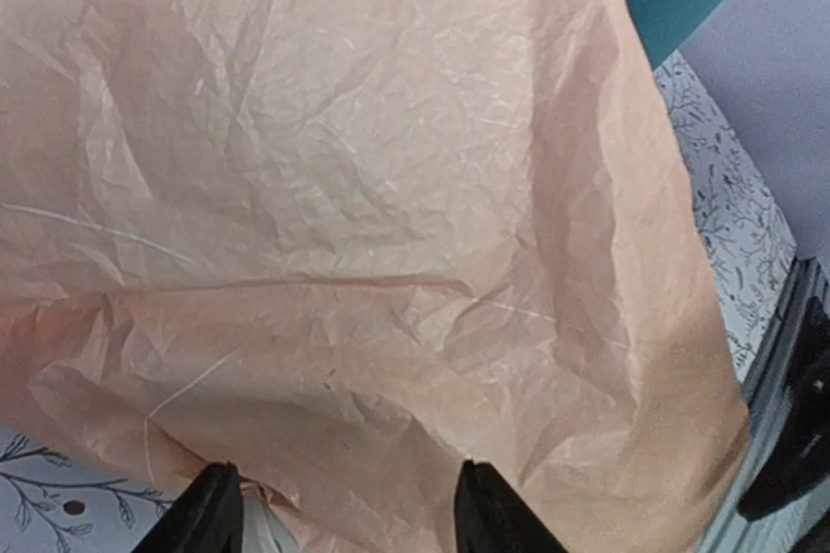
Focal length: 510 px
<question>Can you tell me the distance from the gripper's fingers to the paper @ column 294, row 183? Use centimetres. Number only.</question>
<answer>6.9</answer>
